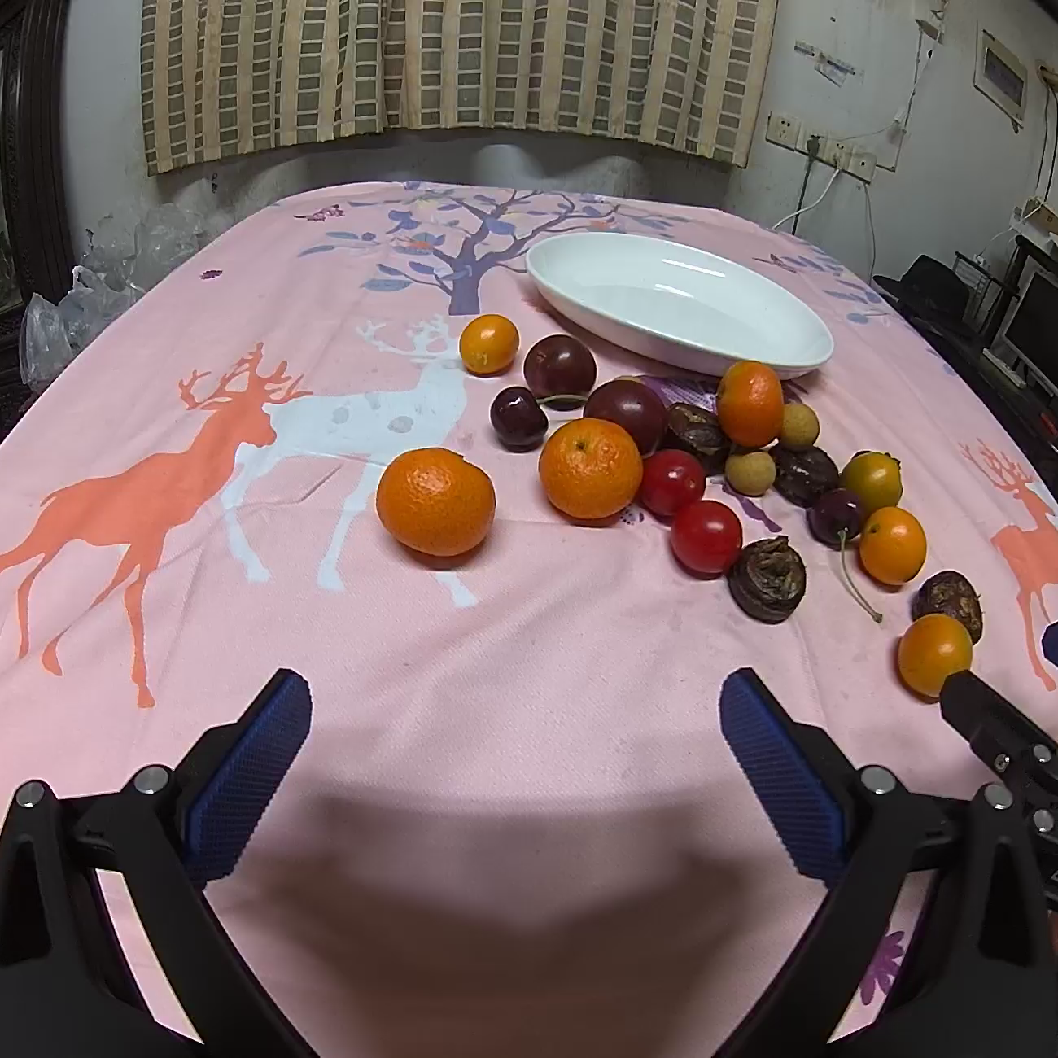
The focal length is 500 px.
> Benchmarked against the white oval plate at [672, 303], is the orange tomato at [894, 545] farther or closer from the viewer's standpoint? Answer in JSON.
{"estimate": "closer"}
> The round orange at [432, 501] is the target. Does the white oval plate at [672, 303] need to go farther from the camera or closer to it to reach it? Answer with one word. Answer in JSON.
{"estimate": "closer"}
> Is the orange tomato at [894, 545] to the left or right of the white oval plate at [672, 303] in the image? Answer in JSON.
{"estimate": "right"}
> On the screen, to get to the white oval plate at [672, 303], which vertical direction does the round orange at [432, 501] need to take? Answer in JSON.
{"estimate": "up"}
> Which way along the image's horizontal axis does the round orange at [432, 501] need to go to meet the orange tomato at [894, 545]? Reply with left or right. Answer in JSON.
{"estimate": "right"}
